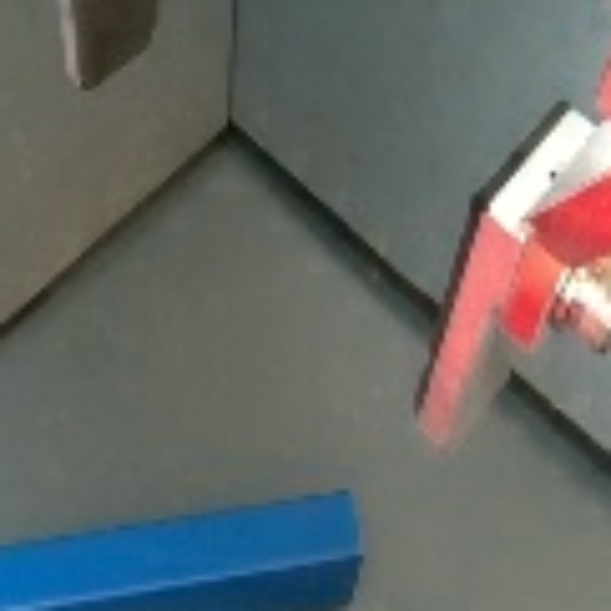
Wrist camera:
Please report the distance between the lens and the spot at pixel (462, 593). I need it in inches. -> About 12.1 inches from the camera.
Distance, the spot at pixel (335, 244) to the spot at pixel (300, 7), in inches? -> That's roughly 3.6 inches.
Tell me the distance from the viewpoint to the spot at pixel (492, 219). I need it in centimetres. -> Somewhere near 11.1 centimetres.
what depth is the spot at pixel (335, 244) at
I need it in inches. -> Roughly 15.3 inches.
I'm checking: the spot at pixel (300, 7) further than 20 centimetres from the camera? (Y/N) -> Y
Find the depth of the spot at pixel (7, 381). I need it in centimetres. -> The depth is 33.2 centimetres.
